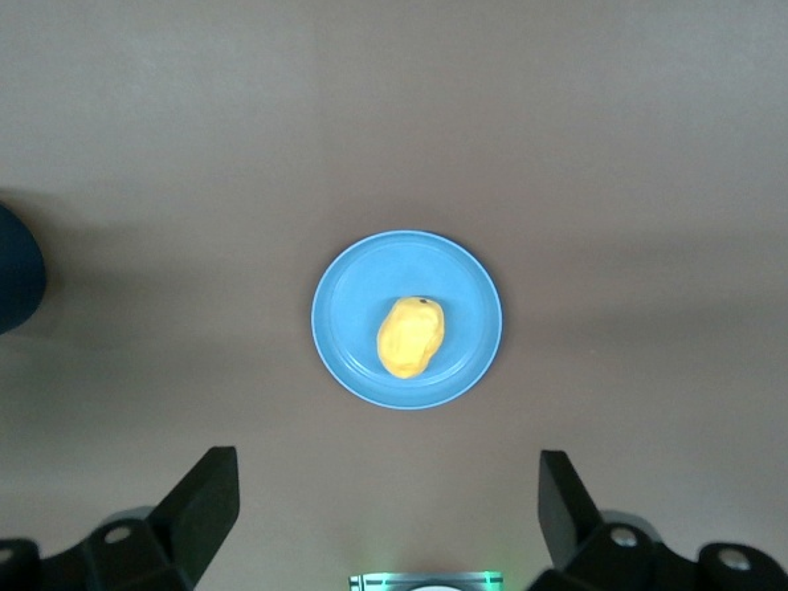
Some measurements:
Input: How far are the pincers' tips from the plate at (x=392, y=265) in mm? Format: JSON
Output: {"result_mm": 377}
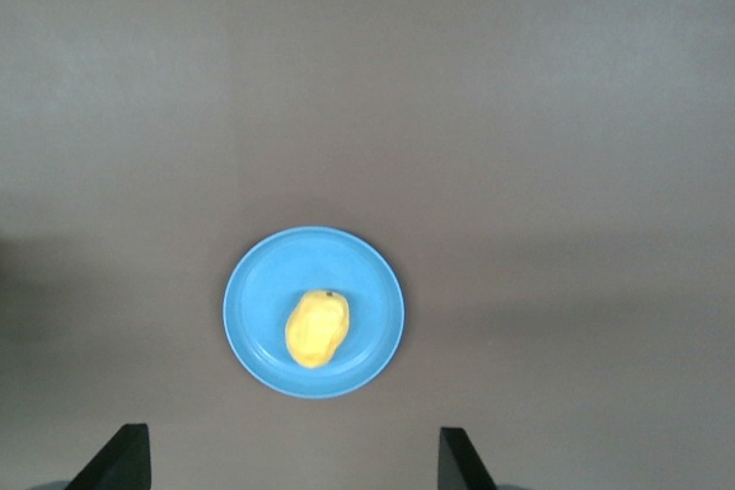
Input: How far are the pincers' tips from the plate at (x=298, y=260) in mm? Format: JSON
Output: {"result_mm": 382}
